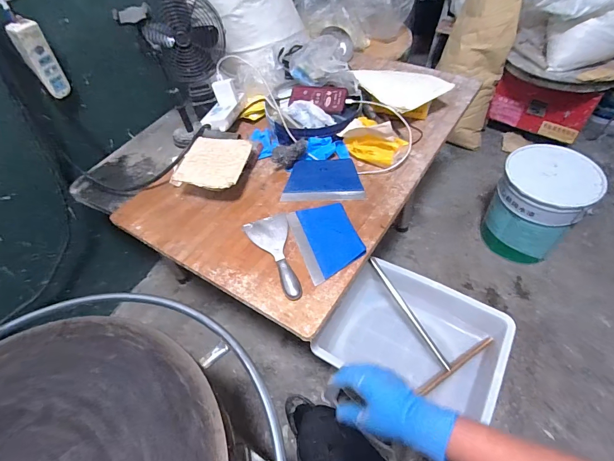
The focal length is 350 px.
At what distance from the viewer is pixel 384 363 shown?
768mm

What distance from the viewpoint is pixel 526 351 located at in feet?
3.407

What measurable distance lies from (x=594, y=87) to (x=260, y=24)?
1377 mm

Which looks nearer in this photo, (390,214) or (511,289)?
(390,214)

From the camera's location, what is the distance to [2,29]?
75.1 centimetres

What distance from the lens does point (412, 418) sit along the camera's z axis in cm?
42.5

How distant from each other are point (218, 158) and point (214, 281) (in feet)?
0.951

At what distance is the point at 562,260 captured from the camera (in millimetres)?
1232

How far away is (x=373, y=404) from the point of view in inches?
17.90

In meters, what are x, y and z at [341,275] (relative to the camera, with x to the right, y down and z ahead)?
(0.068, 0.087, 0.668)

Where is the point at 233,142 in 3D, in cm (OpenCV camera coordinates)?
(-17.2, -20.9, 84.1)

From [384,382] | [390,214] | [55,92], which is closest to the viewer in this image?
[384,382]

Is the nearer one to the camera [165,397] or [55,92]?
[165,397]

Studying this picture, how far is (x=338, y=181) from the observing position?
0.820m

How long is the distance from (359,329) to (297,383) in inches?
15.33

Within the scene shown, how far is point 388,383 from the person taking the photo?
0.477m

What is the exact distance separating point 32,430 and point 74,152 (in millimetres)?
681

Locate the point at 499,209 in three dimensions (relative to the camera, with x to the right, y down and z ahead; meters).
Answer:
(0.695, -0.074, 1.215)

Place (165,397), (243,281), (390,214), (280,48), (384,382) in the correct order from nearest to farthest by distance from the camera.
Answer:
1. (384,382)
2. (165,397)
3. (243,281)
4. (390,214)
5. (280,48)

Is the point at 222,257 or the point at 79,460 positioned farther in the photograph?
the point at 222,257

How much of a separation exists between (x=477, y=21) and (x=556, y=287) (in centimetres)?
114.2

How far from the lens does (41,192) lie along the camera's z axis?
91.8cm

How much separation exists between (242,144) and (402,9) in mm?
1098
